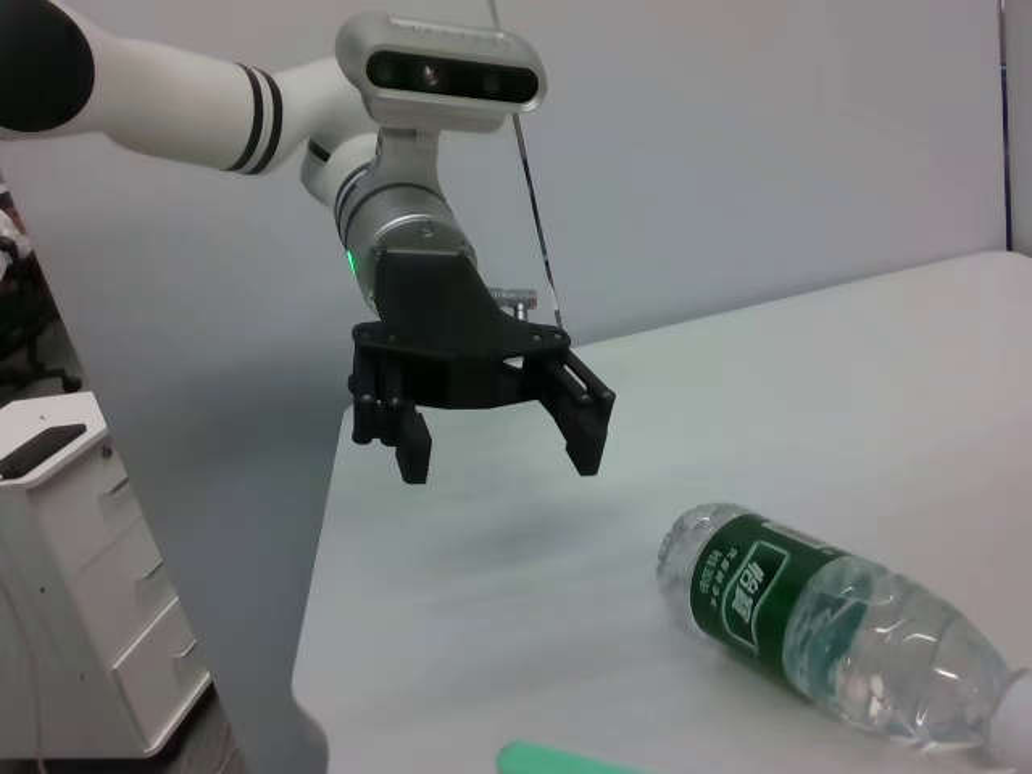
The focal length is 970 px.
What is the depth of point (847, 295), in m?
0.836
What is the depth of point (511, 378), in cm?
45.1
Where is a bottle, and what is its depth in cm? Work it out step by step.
Position in the image: (882, 653)
Edge pixels: (824, 708), (886, 569)
Apparent size = √((886 - 824)² + (708 - 569)²) = 152 px
True size ≈ 5.9 cm
Depth = focal length × true size / apparent size = 970 × 5.9 / 152 = 37.7 cm
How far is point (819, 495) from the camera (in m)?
0.552
